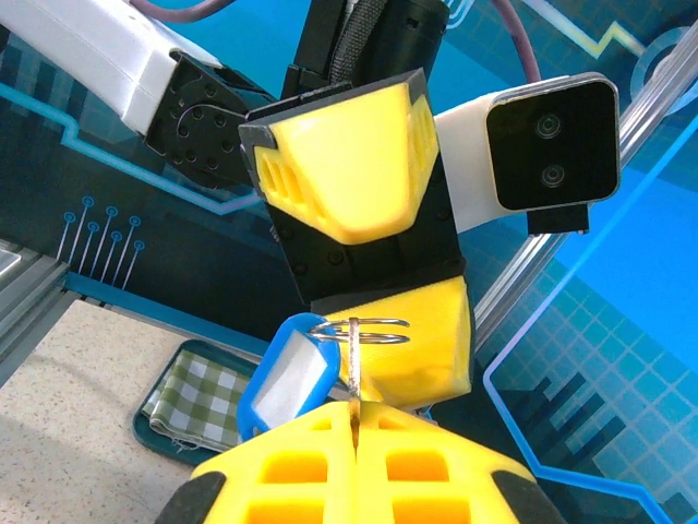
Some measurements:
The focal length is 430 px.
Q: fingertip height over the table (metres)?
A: 0.412 m
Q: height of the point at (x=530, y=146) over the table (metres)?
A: 0.488 m
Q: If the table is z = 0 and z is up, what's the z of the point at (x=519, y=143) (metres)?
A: 0.487 m
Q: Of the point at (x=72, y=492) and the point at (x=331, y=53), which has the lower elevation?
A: The point at (x=72, y=492)
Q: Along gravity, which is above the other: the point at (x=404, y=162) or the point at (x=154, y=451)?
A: The point at (x=404, y=162)
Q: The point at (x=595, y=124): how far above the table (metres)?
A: 0.504 m
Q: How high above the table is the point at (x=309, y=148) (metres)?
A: 0.455 m
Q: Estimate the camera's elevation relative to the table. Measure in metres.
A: 0.469 m
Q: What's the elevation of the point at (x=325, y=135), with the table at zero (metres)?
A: 0.459 m
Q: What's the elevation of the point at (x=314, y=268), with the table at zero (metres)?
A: 0.407 m
